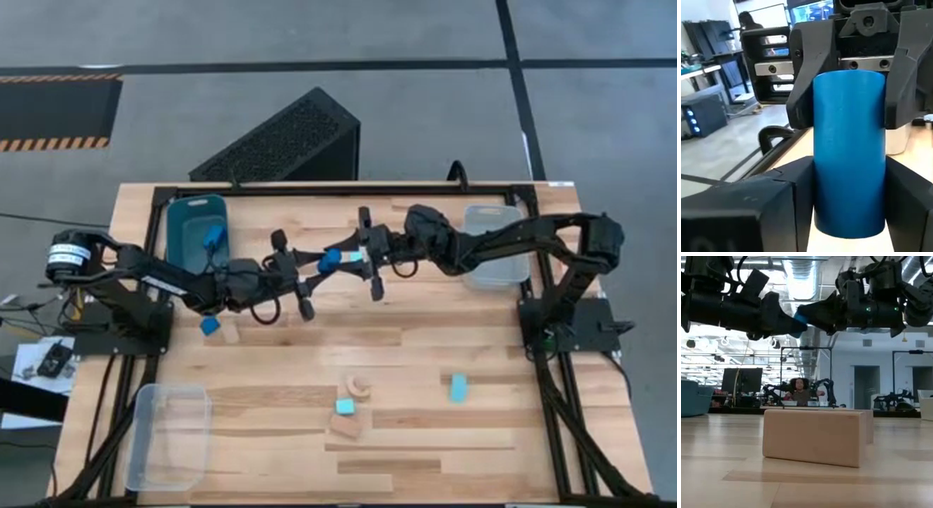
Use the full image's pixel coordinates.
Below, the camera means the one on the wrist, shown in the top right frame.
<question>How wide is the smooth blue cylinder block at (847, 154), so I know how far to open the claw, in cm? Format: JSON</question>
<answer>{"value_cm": 2.9}</answer>
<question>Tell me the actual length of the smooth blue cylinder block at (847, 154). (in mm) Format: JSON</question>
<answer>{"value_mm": 64}</answer>
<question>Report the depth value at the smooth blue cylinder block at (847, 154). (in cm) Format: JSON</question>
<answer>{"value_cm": 8.6}</answer>
